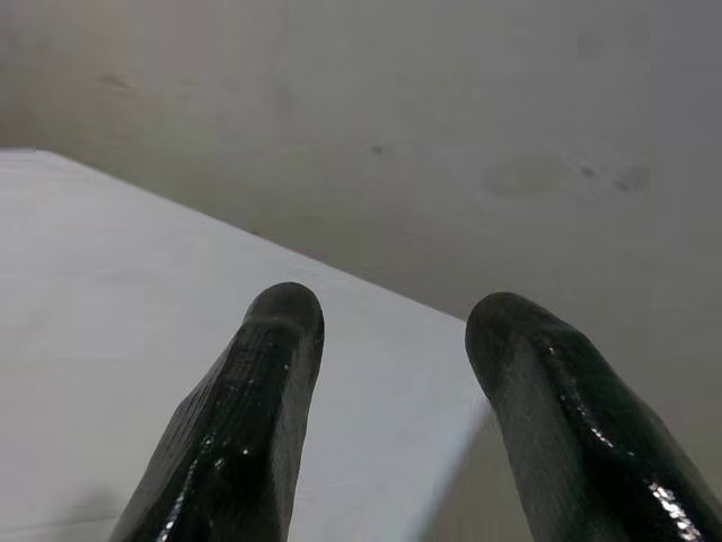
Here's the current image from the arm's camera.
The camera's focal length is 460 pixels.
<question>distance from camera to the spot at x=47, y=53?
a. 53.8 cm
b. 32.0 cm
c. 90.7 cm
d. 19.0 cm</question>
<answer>c.</answer>
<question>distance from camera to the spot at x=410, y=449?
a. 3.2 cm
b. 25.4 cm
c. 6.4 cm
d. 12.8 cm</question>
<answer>b.</answer>
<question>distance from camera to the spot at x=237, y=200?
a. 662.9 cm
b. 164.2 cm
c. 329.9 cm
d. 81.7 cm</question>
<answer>d.</answer>
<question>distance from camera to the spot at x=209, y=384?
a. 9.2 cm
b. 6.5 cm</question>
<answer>b.</answer>
